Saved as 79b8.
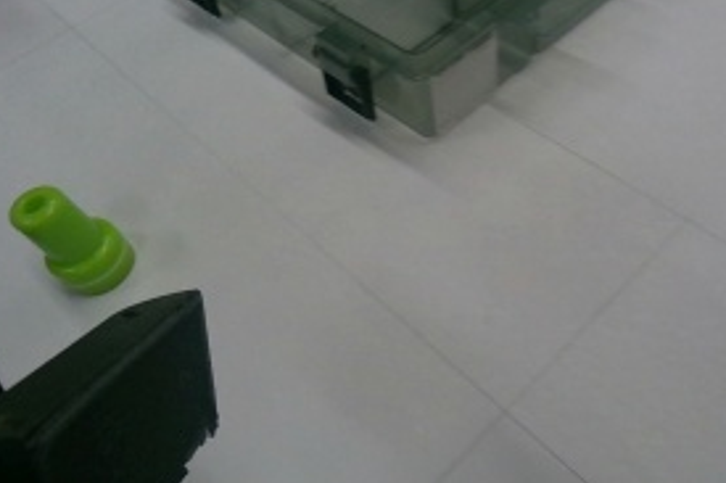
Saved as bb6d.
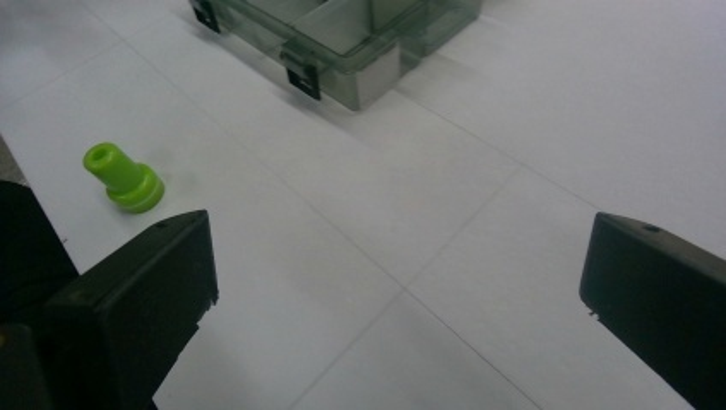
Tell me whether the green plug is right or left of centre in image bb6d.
left

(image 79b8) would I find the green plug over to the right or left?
left

